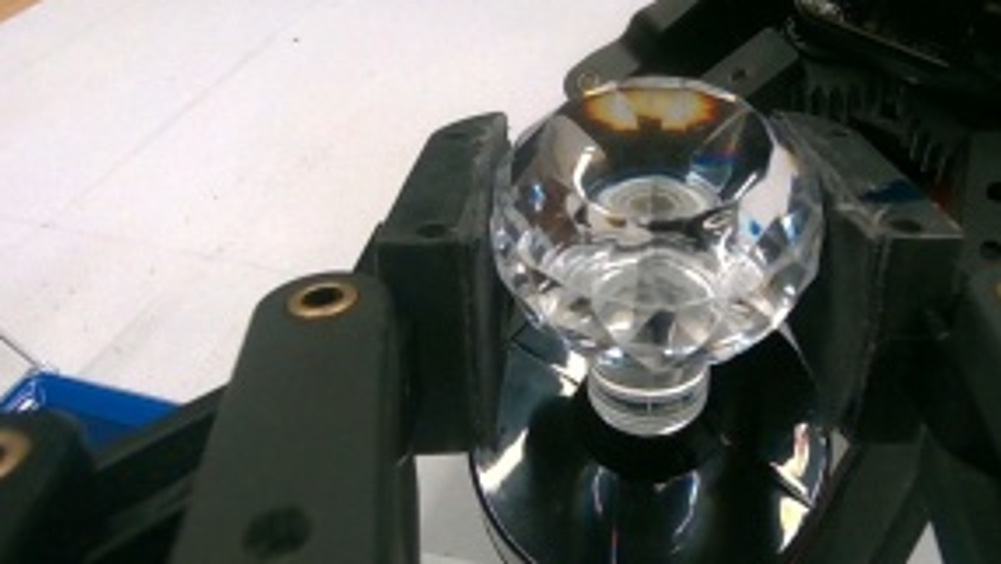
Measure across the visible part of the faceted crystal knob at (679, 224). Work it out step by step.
Physical size ≈ 3.4 cm
Opposite edges: (540, 324), (790, 145)
Apparent size = sqrt((790 - 540)^2 + (324 - 145)^2) = 307 px
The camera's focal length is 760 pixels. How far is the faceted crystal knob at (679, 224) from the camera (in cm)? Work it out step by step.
Distance from the camera = focal length * physical size / apparent size = 760 * 3.4 / 307 = 8.4 cm
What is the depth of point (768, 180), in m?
0.082
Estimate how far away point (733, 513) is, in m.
0.109
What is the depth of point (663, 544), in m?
0.102
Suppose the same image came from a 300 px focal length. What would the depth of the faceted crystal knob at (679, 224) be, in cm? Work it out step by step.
Distance from the camera = focal length * physical size / apparent size = 300 * 3.4 / 307 = 3.3 cm
